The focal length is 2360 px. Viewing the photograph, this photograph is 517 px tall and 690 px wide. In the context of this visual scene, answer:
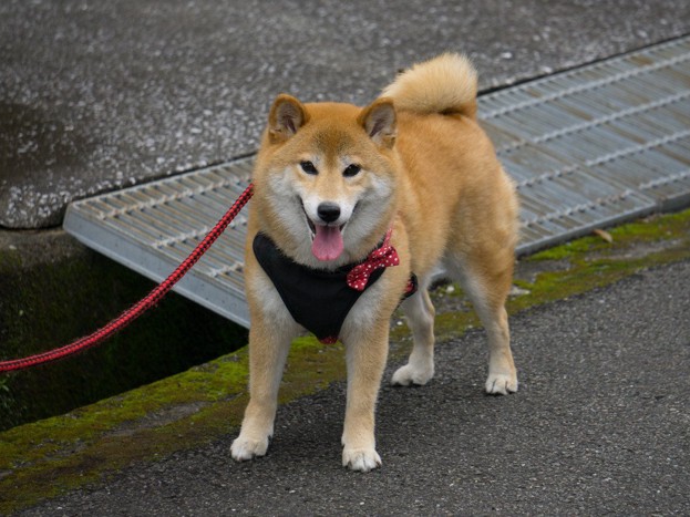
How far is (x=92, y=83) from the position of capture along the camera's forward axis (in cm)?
1243

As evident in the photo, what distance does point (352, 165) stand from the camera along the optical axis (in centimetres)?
714

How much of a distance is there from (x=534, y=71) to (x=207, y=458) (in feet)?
21.0

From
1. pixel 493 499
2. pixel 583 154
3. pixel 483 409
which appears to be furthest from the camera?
pixel 583 154

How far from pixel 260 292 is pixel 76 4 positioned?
23.5ft

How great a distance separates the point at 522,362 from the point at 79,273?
6.20 feet

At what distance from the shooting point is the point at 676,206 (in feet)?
39.4

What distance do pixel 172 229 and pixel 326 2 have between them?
5170 mm

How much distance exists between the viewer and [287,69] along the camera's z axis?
13.2m

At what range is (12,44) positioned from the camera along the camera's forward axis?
13.0 metres

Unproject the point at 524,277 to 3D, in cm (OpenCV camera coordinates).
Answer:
(81, 8, 1067)

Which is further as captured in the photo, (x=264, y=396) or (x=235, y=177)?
(x=235, y=177)

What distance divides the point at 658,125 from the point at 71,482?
643 centimetres

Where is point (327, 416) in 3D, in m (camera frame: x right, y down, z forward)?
(-0.06, 0.55, 8.26)

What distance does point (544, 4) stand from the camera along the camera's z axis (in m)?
15.7

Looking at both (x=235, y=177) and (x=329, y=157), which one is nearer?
(x=329, y=157)

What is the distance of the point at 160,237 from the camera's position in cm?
1001

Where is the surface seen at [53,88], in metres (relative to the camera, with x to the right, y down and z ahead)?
(-1.51, -0.88, 12.22)

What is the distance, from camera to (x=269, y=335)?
753cm

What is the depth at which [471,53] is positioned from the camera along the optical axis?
45.6ft

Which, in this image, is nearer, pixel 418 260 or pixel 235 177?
pixel 418 260

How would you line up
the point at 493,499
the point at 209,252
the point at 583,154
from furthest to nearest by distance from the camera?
the point at 583,154, the point at 209,252, the point at 493,499

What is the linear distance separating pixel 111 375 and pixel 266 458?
7.49 ft
